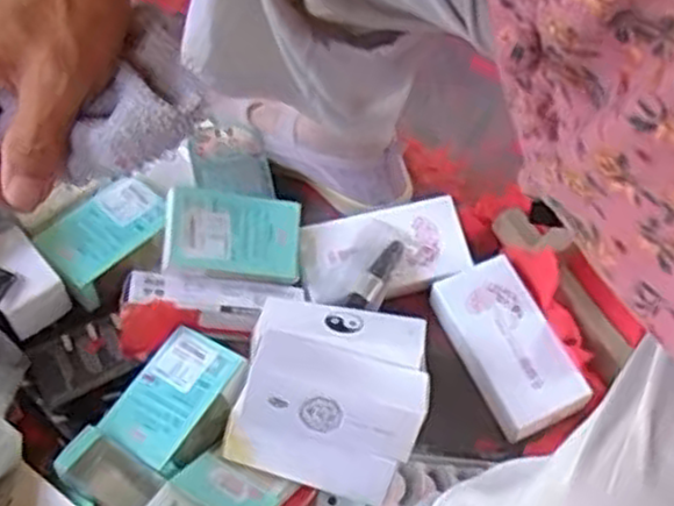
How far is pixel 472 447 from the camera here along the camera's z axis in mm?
713

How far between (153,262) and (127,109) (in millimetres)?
431

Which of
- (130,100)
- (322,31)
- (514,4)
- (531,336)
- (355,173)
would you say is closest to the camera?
(514,4)

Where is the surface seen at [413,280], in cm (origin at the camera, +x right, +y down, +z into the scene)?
(6.8, 2.5, 75.2)

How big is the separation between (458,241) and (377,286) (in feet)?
0.303

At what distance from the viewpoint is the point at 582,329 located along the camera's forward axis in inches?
28.54

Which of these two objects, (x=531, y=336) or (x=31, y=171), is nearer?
(x=31, y=171)

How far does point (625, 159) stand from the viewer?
0.765 ft

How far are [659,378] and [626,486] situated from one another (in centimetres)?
5.2

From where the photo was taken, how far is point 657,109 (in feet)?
0.669

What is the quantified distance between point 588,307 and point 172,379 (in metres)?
0.357

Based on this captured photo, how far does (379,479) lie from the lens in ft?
2.089

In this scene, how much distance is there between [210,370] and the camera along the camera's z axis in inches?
26.51

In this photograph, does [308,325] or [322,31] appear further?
[308,325]

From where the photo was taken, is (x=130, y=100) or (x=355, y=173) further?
(x=355, y=173)

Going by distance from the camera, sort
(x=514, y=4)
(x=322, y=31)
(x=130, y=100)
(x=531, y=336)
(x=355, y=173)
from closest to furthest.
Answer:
(x=514, y=4)
(x=130, y=100)
(x=322, y=31)
(x=531, y=336)
(x=355, y=173)

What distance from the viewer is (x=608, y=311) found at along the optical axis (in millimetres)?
741

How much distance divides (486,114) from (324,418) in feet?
1.338

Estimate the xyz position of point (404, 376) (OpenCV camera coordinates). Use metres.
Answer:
(0.051, 0.092, 0.638)

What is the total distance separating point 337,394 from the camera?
0.619 m

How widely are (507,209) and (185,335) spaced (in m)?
0.319

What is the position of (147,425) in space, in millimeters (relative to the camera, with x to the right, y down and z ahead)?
(-143, 130, 656)

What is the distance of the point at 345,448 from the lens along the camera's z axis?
0.621m
